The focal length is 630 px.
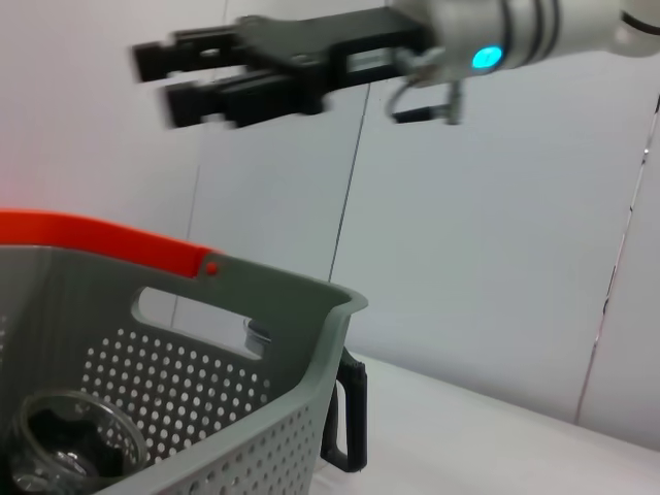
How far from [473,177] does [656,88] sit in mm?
245

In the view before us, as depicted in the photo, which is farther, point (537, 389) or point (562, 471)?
point (537, 389)

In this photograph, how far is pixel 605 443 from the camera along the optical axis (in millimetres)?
781

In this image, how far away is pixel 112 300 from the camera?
0.448 m

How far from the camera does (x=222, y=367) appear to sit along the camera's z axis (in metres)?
0.421

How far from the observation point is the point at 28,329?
44.1cm

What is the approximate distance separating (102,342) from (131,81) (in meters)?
0.214

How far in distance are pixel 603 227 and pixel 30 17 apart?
0.699 metres

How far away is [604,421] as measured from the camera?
84.1cm

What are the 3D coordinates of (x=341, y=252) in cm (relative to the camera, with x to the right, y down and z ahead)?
(2.8, 0.1, 95.9)

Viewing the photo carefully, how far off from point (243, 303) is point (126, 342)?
3.83 inches

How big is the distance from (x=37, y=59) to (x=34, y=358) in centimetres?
20.8

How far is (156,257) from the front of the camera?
439 millimetres

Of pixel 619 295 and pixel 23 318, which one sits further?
pixel 619 295

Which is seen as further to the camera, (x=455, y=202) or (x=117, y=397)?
(x=455, y=202)

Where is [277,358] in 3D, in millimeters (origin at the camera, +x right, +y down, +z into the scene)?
(-29, 69, 404)

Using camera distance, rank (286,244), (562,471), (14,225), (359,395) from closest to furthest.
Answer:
(14,225) → (359,395) → (562,471) → (286,244)

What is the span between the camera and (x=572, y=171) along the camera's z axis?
831 millimetres

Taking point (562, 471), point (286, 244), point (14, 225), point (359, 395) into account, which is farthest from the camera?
point (286, 244)

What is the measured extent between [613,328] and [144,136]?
2.085 feet

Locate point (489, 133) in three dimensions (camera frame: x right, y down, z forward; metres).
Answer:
(0.227, -0.162, 0.866)

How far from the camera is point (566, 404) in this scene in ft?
2.811

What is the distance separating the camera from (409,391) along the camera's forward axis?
2.712 ft
